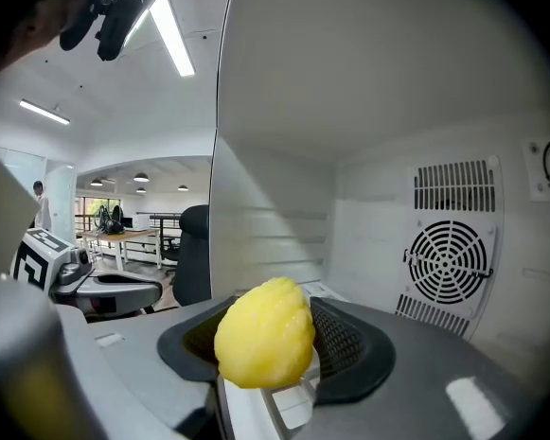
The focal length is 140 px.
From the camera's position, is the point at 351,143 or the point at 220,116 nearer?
the point at 220,116

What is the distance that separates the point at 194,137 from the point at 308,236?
9.804 ft

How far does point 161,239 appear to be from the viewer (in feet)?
7.695

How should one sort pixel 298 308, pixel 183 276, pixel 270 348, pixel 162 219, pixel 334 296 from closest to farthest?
pixel 270 348 → pixel 298 308 → pixel 334 296 → pixel 183 276 → pixel 162 219

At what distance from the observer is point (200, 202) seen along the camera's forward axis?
409.4 centimetres

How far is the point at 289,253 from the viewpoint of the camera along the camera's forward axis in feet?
0.725

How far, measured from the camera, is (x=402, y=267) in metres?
0.133

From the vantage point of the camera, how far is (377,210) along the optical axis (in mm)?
174

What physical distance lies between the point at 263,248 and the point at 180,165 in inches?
198.07

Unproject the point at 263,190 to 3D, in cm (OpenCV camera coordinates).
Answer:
(-1.6, -4.2, 20.2)

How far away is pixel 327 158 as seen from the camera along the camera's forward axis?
217 mm

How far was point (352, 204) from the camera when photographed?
0.215 m

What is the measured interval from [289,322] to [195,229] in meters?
0.742

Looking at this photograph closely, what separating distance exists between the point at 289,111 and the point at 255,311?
17.2 cm

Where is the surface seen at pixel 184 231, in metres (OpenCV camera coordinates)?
(-0.566, 0.069, 0.804)

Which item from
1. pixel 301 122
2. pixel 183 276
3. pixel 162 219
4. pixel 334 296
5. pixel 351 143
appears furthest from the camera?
pixel 162 219

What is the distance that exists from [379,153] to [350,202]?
8.7 centimetres

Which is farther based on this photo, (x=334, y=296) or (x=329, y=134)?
(x=334, y=296)

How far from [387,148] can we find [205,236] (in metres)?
0.715

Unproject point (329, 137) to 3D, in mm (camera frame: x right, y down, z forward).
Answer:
(69, -104, 161)

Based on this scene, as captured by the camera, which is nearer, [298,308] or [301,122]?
[298,308]

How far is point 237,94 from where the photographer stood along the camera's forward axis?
0.348 feet

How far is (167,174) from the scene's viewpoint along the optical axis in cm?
383.5
